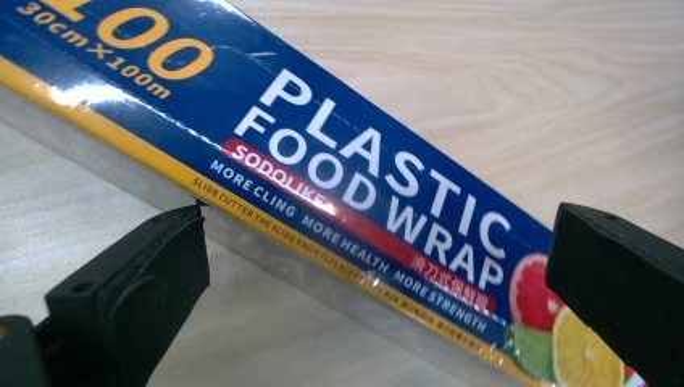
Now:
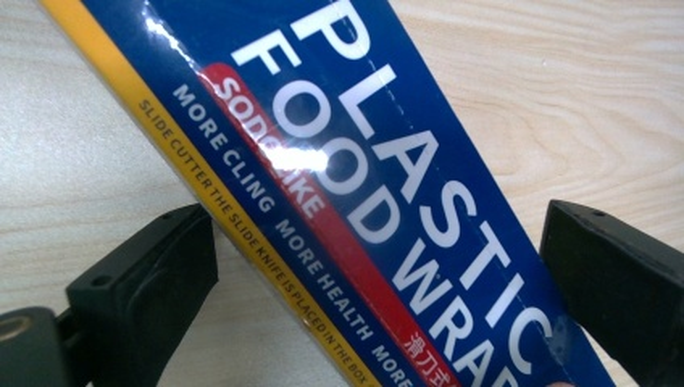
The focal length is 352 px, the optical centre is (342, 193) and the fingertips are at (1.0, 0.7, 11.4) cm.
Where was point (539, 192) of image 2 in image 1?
[516, 122]
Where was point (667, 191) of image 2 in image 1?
[615, 112]
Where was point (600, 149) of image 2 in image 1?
[552, 87]
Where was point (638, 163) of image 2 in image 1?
[585, 95]
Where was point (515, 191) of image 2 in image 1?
[497, 123]
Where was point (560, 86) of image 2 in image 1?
[509, 47]
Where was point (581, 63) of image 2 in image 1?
[520, 30]
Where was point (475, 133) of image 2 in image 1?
[455, 86]
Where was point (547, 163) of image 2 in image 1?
[516, 101]
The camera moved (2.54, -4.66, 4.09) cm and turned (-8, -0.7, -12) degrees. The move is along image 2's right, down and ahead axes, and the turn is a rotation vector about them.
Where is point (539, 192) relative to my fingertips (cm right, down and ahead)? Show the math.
In image 1: (516, 122)
Lens distortion: small
Corrected for the turn = (516, 122) rotated by (8, 0.7, 12) degrees = (544, 109)
Shift in y = 109 − 192 = -83 px
Pixels from centre = 109 − 193 = -84 px
Depth = (focal length × move down − pixels from centre × move ahead) / shift = (352 × (-4.66) − (-84) × 4.09) / (-83) = (-1640.32 − (-343.56)) / (-83) = -1296.76 / (-83) = 15.6 cm
Right of the camera = (x − centre x) × depth / focal length = (539 − 342) × 15.6 / 352 = 8.7 cm
Down from the camera = (y − centre y) × depth / focal length = (192 − 193) × 15.6 / 352 = 0.0 cm
From the fingertips = (right, down, depth) − fingertips = (8.7, 0.0, 15.6) − (1.0, 0.7, 11.4) = (7.7, -0.7, 4.2) cm
If I closed now, would that point be between the fingertips? no
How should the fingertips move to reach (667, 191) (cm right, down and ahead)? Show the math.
In image 1: (615, 112)
Lens distortion: small
Corrected for the turn = (615, 112) rotated by (8, 0.7, 12) degrees = (647, 120)
Shift in y = 120 − 191 = -71 px
Pixels from centre = 120 − 193 = -73 px
Depth = (focal length × move down − pixels from centre × move ahead) / shift = (352 × (-4.66) − (-73) × 4.09) / (-71) = (-1640.32 − (-298.57)) / (-71) = -1341.75 / (-71) = 18.9 cm
Right of the camera ≈ 17.7 cm
Down from the camera ≈ -0.1 cm
From the fingertips = (right, down, depth) − fingertips = (17.7, -0.1, 18.9) − (1.0, 0.7, 11.4) = (16.7, -0.8, 7.5) cm
If I closed now, would that point be between the fingertips? no
